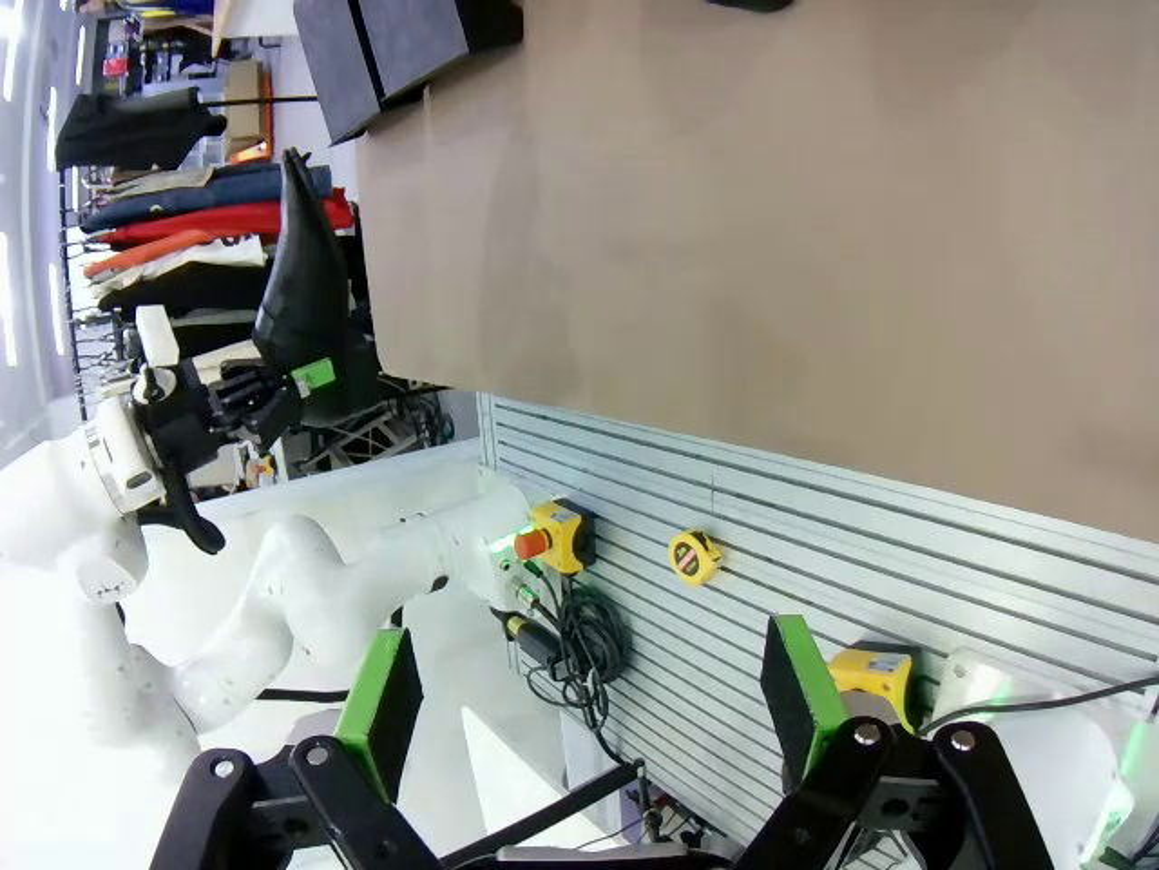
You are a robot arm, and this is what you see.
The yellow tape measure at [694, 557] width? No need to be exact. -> about 2 in
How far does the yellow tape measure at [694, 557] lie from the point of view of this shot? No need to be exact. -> about 28 in
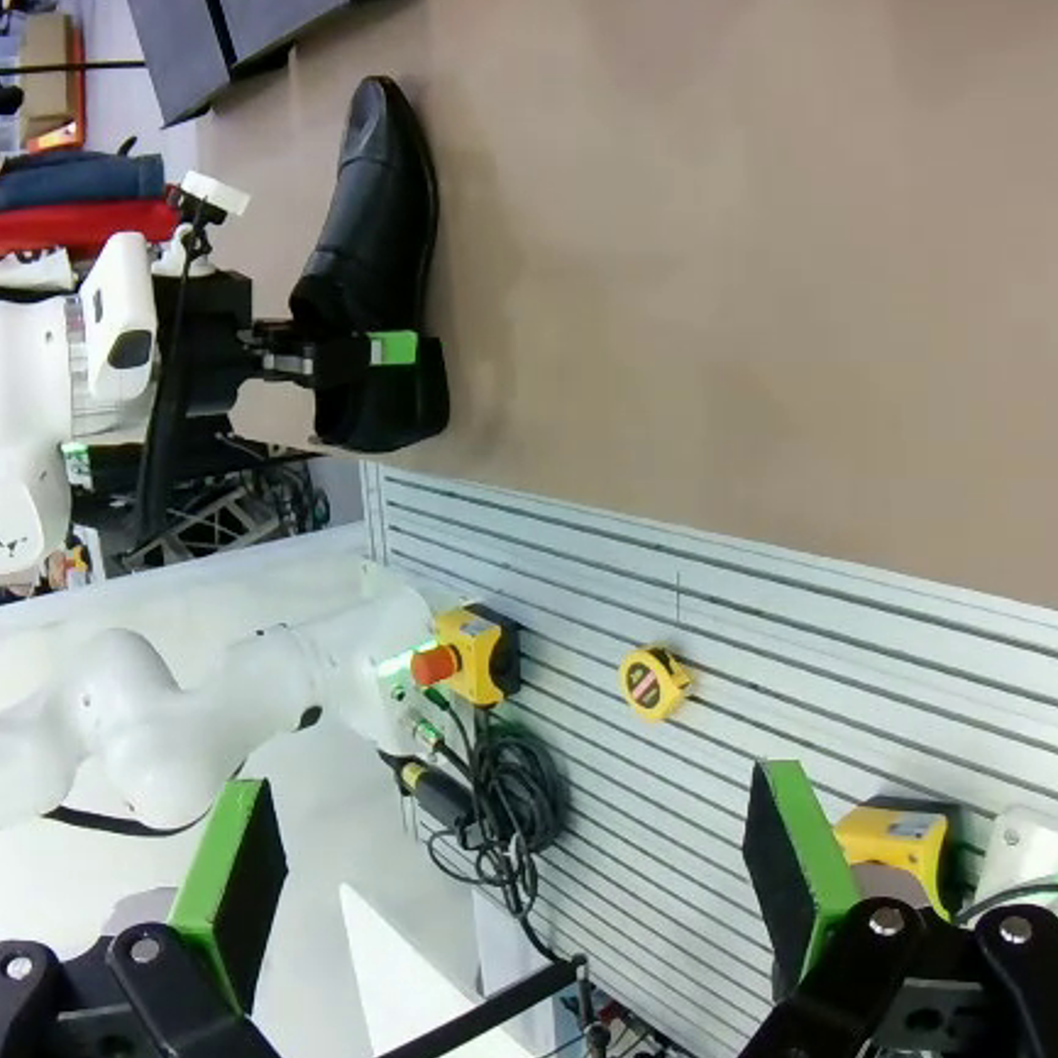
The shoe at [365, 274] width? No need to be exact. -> about 3 in
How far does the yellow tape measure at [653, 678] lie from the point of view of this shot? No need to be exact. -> about 28 in
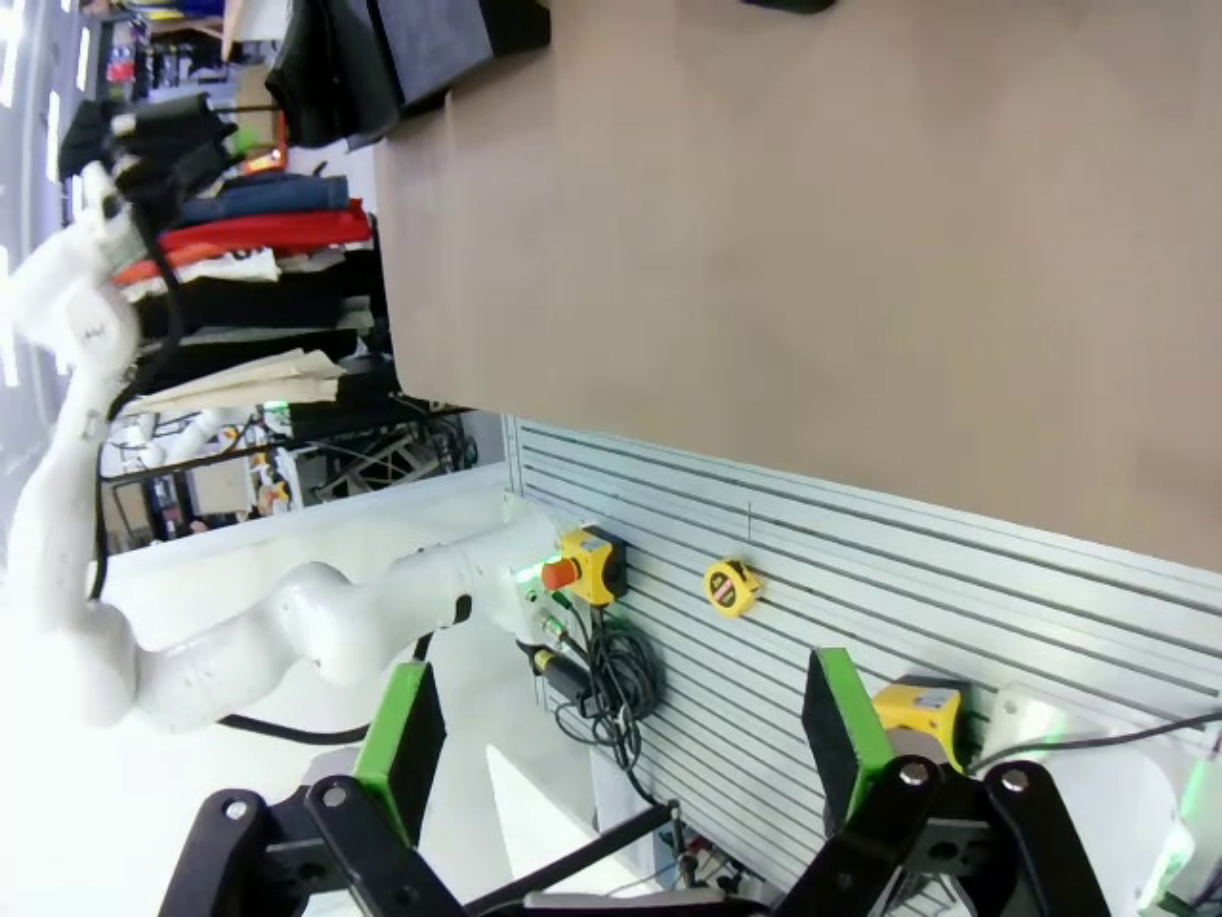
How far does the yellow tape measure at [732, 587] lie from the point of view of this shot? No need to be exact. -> about 28 in
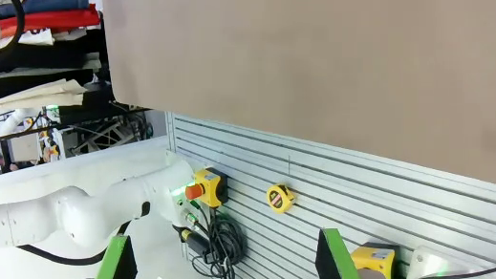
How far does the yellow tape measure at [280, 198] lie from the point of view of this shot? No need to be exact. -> about 28 in
